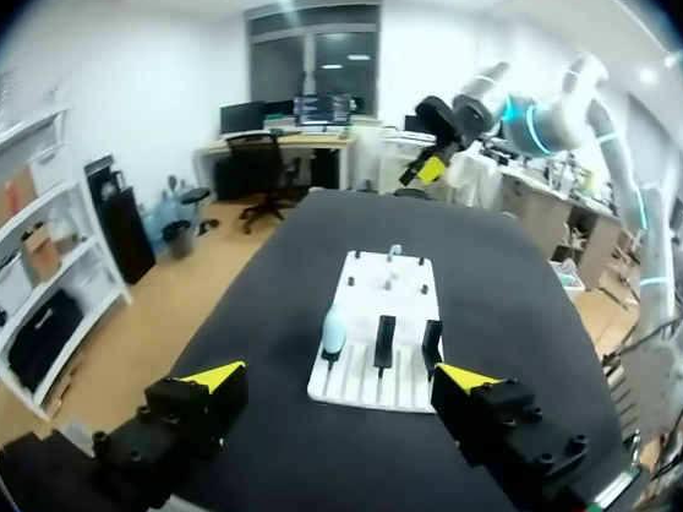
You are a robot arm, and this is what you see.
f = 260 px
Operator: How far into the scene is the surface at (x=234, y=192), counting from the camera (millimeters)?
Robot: Roughly 2571 mm.
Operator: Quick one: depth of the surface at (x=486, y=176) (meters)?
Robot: Roughly 1.082 m.
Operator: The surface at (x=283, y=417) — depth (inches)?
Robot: Roughly 9.0 in.
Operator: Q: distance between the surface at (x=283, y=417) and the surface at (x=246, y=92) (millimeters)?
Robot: Roughly 3329 mm.
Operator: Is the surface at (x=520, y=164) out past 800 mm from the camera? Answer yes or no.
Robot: Yes.
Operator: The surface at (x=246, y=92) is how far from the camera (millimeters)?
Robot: Roughly 2514 mm.
